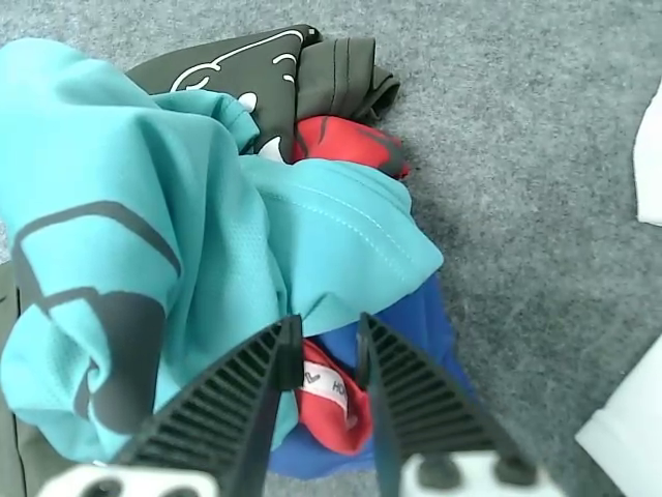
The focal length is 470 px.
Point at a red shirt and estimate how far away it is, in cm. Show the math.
Pixel: (347, 145)
Edges: (299, 136), (402, 153)
Apparent size = √((402 − 299)² + (153 − 136)²) = 104 px
Real size ≈ 4.7 cm
Distance = focal length × real size ÷ apparent size = 470 × 4.7 ÷ 104 = 21.2 cm
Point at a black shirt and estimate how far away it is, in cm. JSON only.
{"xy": [237, 61], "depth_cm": 22.4}
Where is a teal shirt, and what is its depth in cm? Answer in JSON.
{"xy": [155, 206], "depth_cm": 11.6}
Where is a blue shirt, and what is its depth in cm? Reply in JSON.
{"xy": [424, 315], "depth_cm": 18.1}
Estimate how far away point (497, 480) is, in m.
0.07
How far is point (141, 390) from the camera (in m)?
0.11
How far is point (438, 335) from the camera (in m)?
0.19
